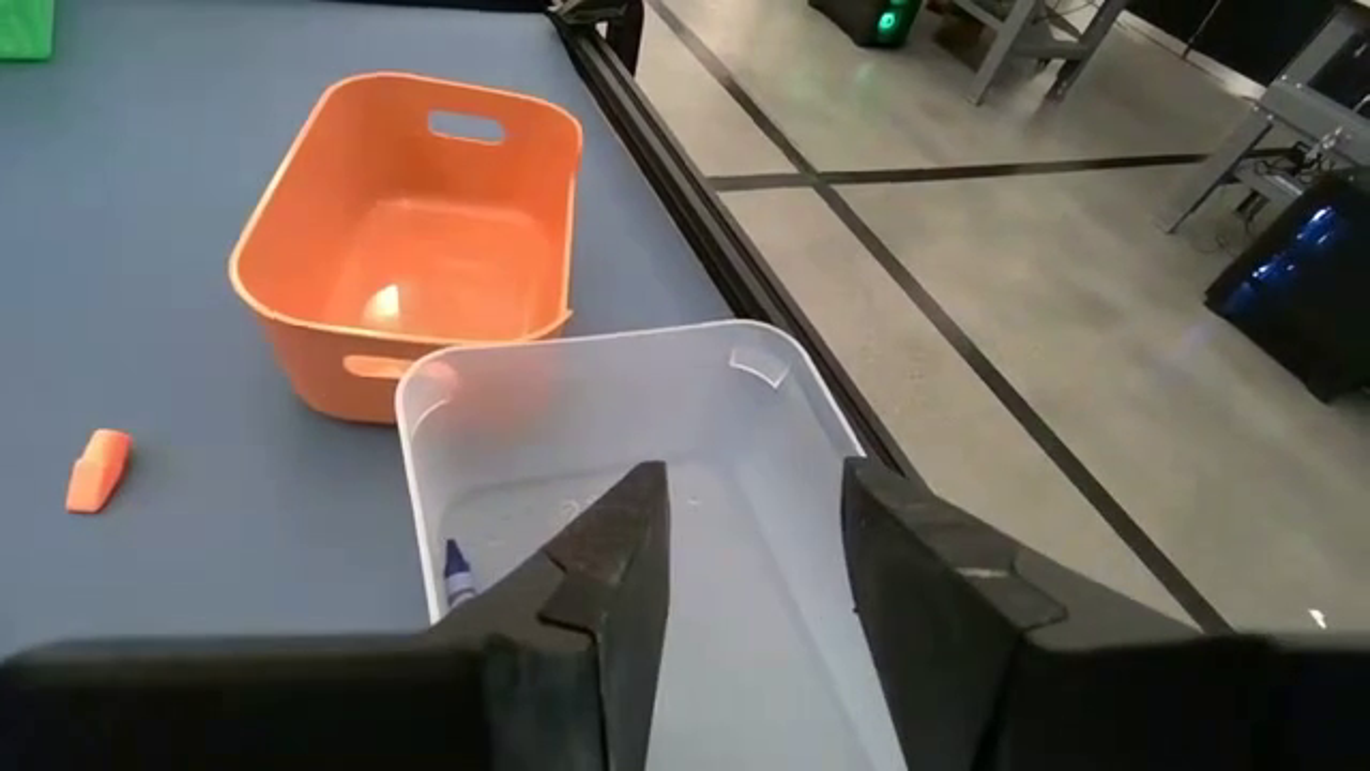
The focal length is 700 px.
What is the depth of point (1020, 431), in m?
1.602
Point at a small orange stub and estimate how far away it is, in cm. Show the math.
Location: (97, 470)
Endpoints: (78, 512), (118, 432)
Span in pixels = sqrt((118 - 78)**2 + (512 - 432)**2) = 89 px
True span ~ 2.5 cm
Distance from the camera = focal length * true span / span in pixels = 700 * 2.5 / 89 = 19.7 cm
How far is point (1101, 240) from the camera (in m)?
2.323
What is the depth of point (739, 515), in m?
0.257
